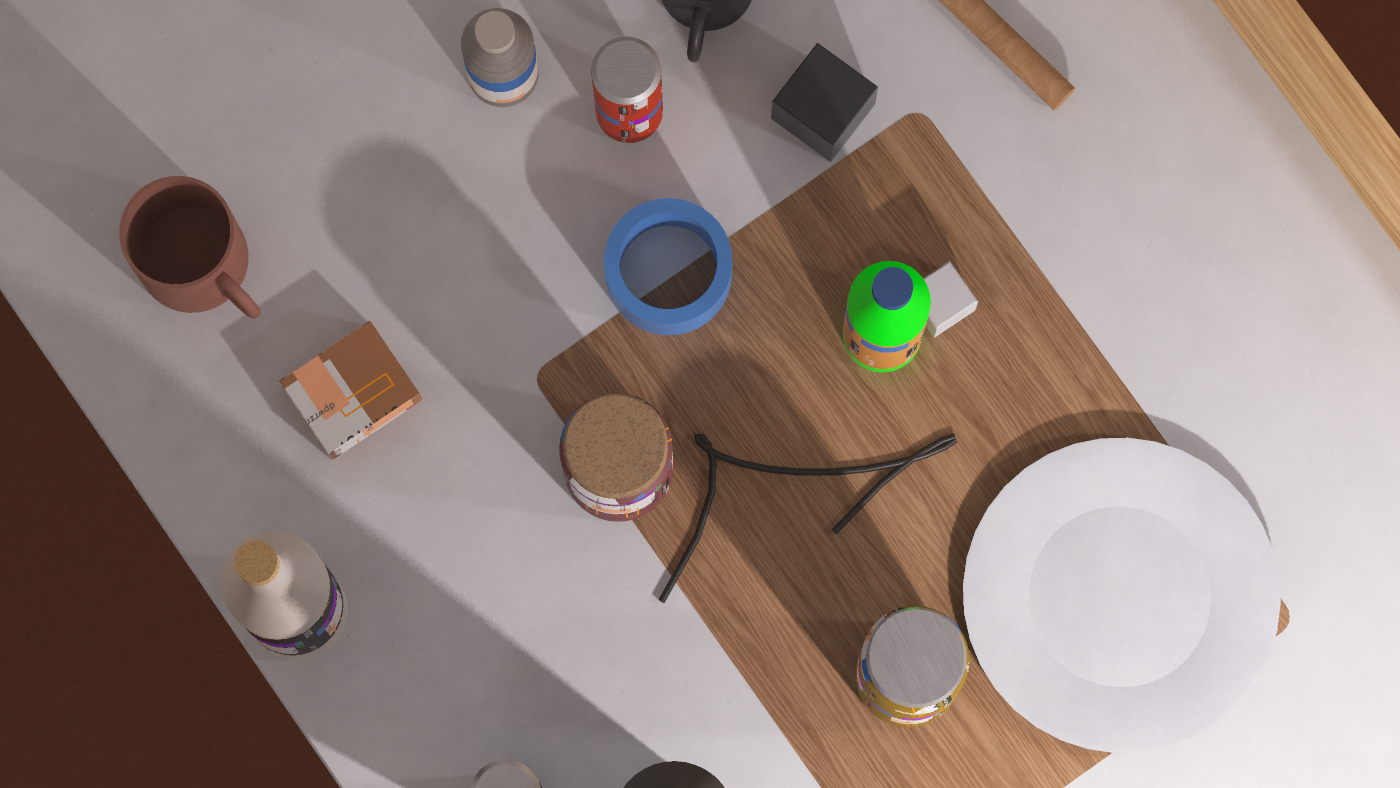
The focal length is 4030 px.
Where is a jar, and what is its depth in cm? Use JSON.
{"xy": [617, 456], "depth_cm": 300.5}
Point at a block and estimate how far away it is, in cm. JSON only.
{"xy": [824, 102], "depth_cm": 311.2}
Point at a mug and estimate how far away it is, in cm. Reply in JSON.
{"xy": [186, 246], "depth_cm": 314.9}
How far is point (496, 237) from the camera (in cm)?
315.4
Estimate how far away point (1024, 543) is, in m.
3.104
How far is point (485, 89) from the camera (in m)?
3.124
